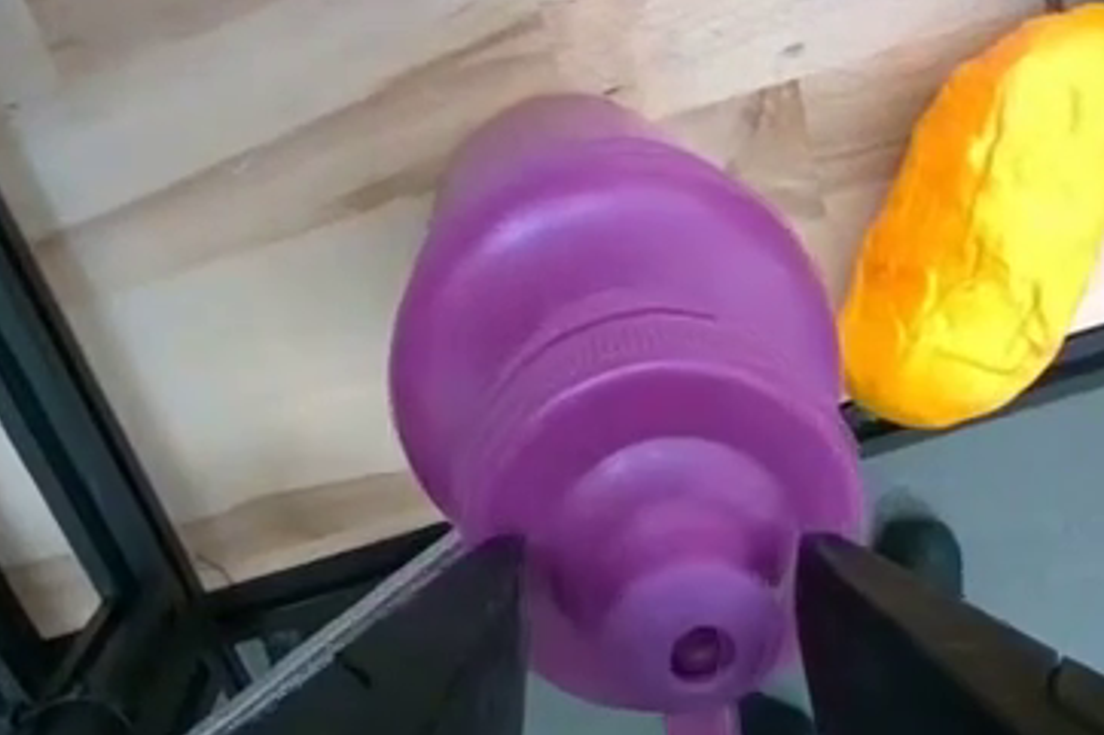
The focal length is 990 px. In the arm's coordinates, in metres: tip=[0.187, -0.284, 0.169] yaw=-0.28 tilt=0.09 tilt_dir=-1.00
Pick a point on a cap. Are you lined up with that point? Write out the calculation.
Cap: at (648, 587)
Where the gripper would land: (670, 568)
Offset right in the image: about -0.004 m
Offset up in the image: about 0.004 m
Image right, in the arm's axes = (cos(yaw), sin(yaw)) = (cos(-0.28), sin(-0.28)) = (0.961, -0.276)
Image up, in the arm's axes = (-sin(yaw), cos(yaw)) = (0.276, 0.961)
Move = offset right * image right + offset up * image up = -0.004 * (0.961, -0.276) + 0.004 * (0.276, 0.961) = (-0.003, 0.005) m
New position = tip + move = (0.187, -0.284) + (-0.003, 0.005) = (0.184, -0.279) m
Length of the move = sqrt((-0.003)^2 + 0.005^2) = 0.006 m
Lined up (within 0.02 m)? 0.006 < 0.02, so yes
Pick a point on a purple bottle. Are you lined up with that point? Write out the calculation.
Purple bottle: at (617, 404)
Where the gripper would land: (670, 568)
Offset right in the image: about -0.006 m
Offset up in the image: about 0.018 m
Image right, in the arm's axes = (cos(yaw), sin(yaw)) = (cos(-0.28), sin(-0.28)) = (0.961, -0.276)
Image up, in the arm's axes = (-sin(yaw), cos(yaw)) = (0.276, 0.961)
Move = offset right * image right + offset up * image up = -0.006 * (0.961, -0.276) + 0.018 * (0.276, 0.961) = (-0.001, 0.019) m
New position = tip + move = (0.187, -0.284) + (-0.001, 0.019) = (0.186, -0.265) m
Length of the move = sqrt((-0.001)^2 + 0.019^2) = 0.019 m
Lined up (within 0.02 m)? 0.019 < 0.02, so yes
